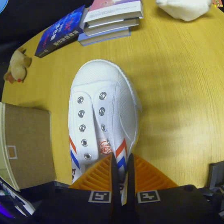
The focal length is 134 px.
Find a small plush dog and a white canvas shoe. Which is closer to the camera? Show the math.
Small plush dog: at (17, 66), depth ≈ 45.7 cm
White canvas shoe: at (103, 112), depth ≈ 13.3 cm
Depths: 13.3 < 45.7
Closer to the camera: white canvas shoe
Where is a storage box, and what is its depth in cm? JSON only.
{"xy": [22, 145], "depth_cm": 25.7}
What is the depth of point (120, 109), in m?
0.133
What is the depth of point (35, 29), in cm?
56.4
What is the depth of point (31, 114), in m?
0.307
